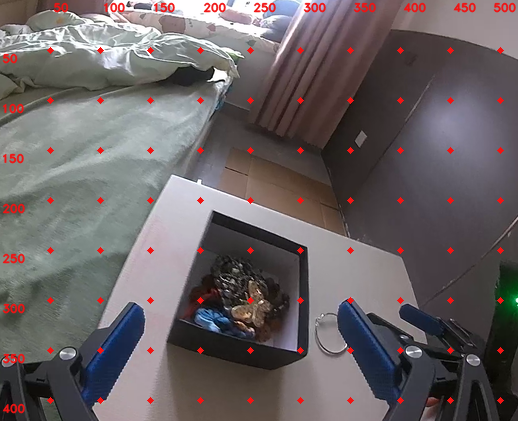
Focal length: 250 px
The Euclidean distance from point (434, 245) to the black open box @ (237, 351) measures 81 centimeters.
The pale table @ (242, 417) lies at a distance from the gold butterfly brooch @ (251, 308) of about 10 centimeters.
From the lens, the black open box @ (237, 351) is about 17 centimeters away.
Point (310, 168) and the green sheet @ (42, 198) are 154 centimeters apart.
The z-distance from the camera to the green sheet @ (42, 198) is 21 centimeters.
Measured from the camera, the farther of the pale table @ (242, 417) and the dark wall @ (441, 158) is the dark wall.
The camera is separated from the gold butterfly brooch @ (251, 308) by 20 centimeters.
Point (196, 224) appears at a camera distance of 29 centimeters.
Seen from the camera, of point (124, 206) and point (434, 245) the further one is point (434, 245).
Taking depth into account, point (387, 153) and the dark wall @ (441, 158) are 36 centimeters apart.
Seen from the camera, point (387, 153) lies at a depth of 108 centimeters.
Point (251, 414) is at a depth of 15 centimeters.
